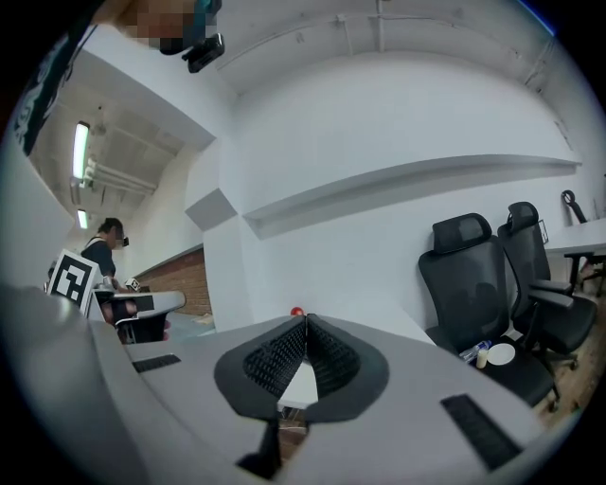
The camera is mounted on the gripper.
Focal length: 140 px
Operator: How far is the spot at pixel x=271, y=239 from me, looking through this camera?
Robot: Somewhere near 102.7 centimeters.
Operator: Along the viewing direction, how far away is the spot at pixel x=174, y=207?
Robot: 148.0 centimeters.
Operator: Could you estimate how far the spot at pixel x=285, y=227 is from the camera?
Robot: The spot at pixel x=285, y=227 sits about 99.9 centimeters away.
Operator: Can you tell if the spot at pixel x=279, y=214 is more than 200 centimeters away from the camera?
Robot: Nope.
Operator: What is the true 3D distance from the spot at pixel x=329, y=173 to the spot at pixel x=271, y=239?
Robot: It's about 59.1 centimeters.
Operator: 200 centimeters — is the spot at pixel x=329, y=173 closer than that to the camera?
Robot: Yep.
